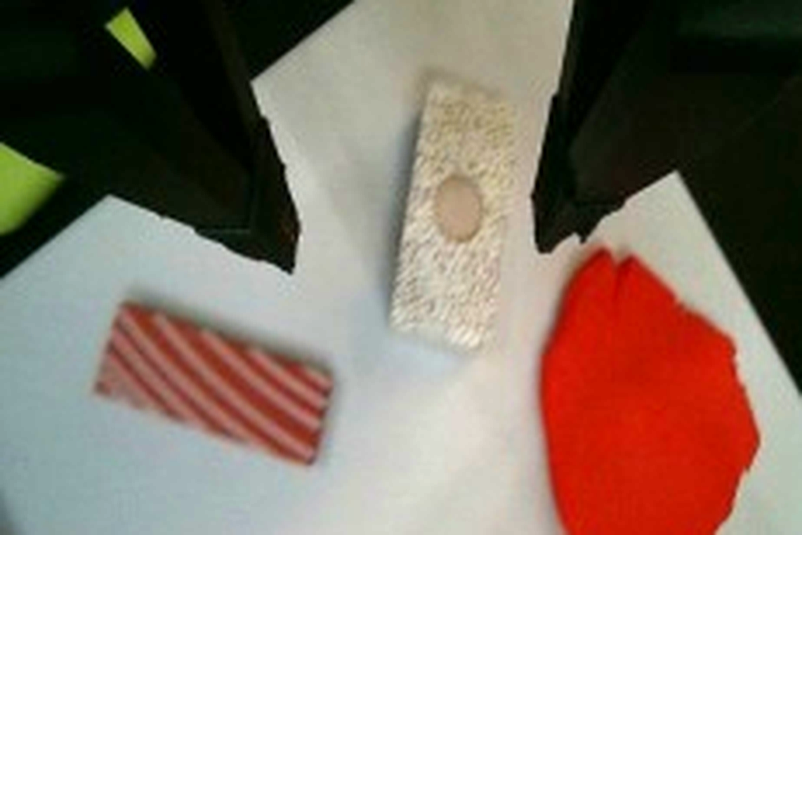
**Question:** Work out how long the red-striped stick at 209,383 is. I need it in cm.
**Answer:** 8

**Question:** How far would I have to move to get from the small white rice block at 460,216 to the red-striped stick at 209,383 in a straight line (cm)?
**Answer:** 10

